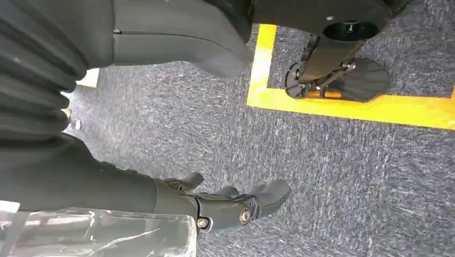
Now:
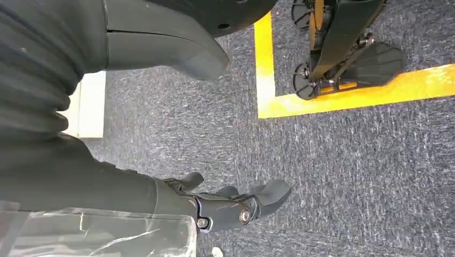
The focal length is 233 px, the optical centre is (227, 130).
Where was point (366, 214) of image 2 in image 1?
[319, 212]
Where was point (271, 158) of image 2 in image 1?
[250, 145]
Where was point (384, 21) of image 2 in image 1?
[382, 40]
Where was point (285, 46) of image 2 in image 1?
[286, 40]
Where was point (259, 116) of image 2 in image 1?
[248, 103]
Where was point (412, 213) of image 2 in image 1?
[356, 220]
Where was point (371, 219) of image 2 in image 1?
[322, 217]
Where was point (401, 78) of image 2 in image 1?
[381, 99]
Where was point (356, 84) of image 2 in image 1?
[340, 95]
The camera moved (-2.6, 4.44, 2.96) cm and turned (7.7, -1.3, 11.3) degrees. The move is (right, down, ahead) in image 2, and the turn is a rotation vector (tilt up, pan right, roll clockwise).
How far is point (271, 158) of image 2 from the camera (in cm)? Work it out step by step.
Same point in image 1: (250, 145)
Lens distortion: small
With the camera's turn undone = (250, 145) rotated by (-7.7, 1.3, -11.3) degrees = (261, 171)
Parallax in y = 171 - 158 = 13 px
Pixels from centre = 171 - 130 = 41 px
Depth = (focal length · move down - pixels from centre · move ahead) / parallax = (233 · 4.44 - 41 · 2.96) / 13 = (1034.52 - 121.36) / 13 = 913.16 / 13 = 70.2 cm
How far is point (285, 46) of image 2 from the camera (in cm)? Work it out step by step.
Same point in image 1: (286, 40)
Lens distortion: small
With the camera's turn undone = (286, 40) rotated by (-7.7, 1.3, -11.3) degrees = (274, 64)
Parallax in y = 64 - 46 = 18 px
Pixels from centre = 64 - 130 = -66 px
Depth = (focal length · move down - pixels from centre · move ahead) / parallax = (233 · 4.44 - (-66) · 2.96) / 18 = (1034.52 - (-195.36)) / 18 = 1229.88 / 18 = 68.3 cm
